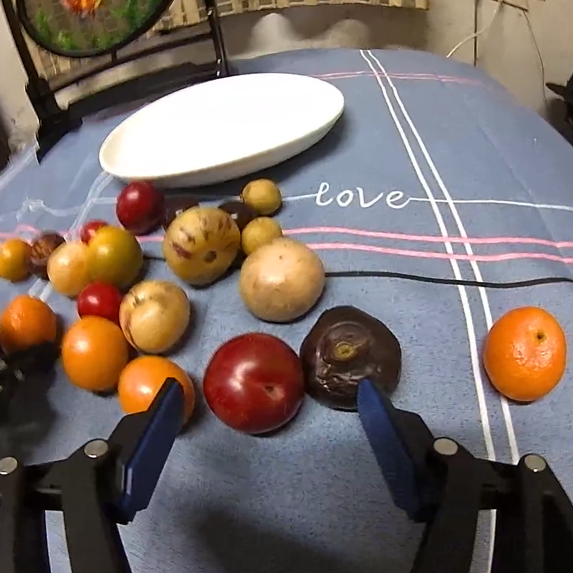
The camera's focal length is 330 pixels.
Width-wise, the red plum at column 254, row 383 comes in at 40 mm.
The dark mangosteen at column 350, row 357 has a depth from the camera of 130 mm.
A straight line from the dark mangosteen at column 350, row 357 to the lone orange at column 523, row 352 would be 79 mm long.
